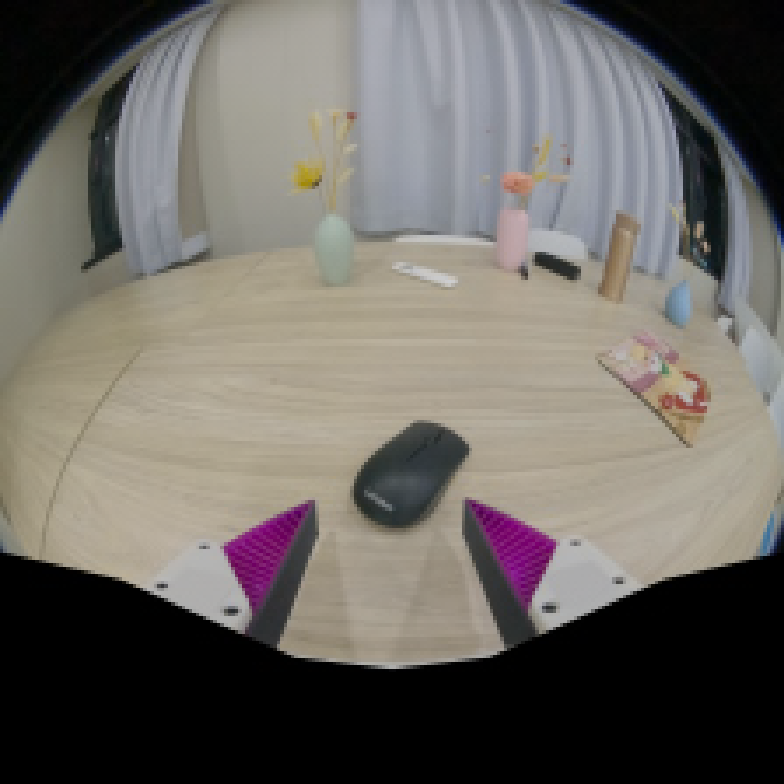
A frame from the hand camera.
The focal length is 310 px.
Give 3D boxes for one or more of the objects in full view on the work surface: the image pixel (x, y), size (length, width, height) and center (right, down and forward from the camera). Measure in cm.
black computer mouse: [404, 481], [9.4, 5.5, 3.2], [1.6, 6.4, 22.8] cm

